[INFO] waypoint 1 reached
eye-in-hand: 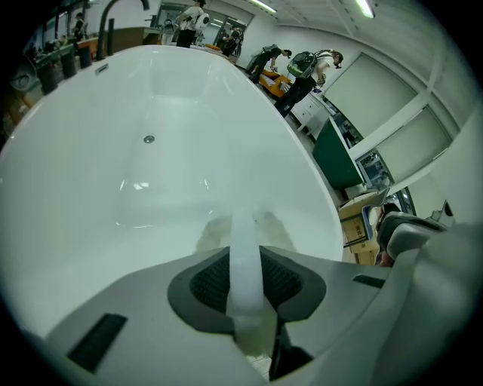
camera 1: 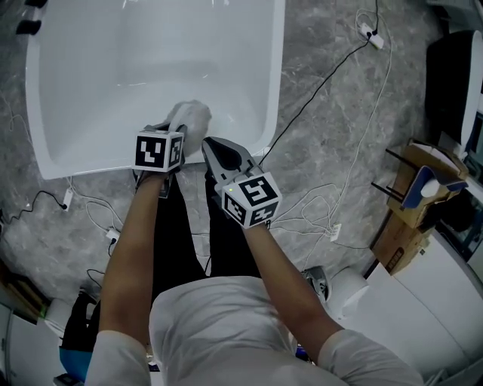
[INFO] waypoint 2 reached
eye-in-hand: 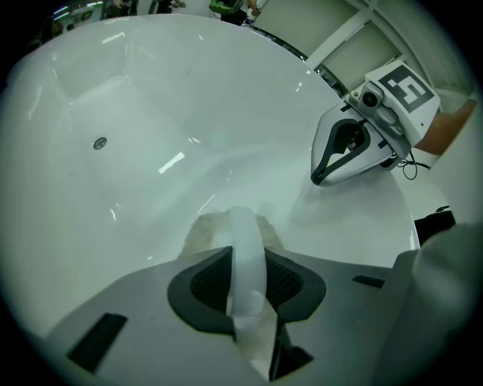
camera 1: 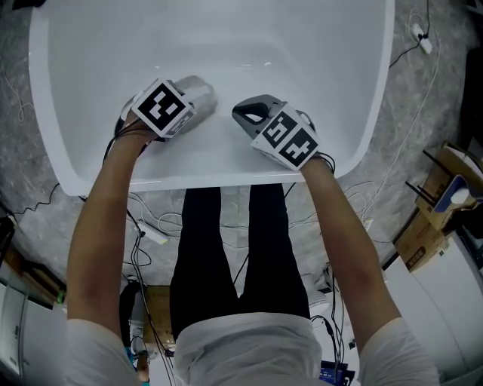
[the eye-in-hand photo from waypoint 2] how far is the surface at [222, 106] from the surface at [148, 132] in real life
12.7 inches or so.

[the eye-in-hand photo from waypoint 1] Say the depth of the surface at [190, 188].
The surface at [190, 188] sits about 20.4 inches away.

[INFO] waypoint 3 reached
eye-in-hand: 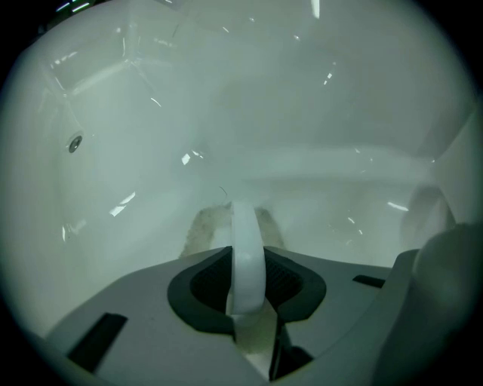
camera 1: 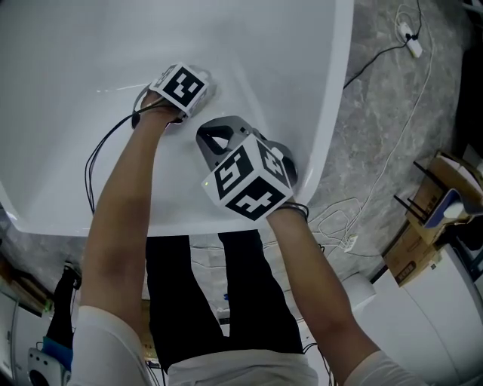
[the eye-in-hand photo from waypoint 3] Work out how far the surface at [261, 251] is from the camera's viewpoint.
Somewhere near 3.5 inches.

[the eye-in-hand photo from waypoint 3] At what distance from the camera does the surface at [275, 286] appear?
I'd say 2.6 inches.

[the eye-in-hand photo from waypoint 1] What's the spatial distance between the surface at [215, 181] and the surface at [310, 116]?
About 98.3 inches, straight-line.

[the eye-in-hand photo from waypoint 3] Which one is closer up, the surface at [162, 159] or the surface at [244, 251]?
the surface at [244, 251]

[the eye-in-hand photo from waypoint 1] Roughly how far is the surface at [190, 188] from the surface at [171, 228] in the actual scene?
~7.8 inches

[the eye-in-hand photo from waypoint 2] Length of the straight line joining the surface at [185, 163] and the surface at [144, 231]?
approx 10.6 inches

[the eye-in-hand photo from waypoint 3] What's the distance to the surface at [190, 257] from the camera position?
It's 3.0 inches away.

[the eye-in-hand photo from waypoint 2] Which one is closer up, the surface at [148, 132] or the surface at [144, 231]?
The surface at [144, 231] is the nearer one.

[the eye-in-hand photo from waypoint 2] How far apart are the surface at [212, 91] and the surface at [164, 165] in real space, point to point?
12.7 inches or so.

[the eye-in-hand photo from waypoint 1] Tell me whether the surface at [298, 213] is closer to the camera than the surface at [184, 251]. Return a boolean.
true

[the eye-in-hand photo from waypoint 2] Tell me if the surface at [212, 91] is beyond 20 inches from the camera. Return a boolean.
false

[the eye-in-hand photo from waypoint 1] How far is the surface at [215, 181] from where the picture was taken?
21.5 inches from the camera.

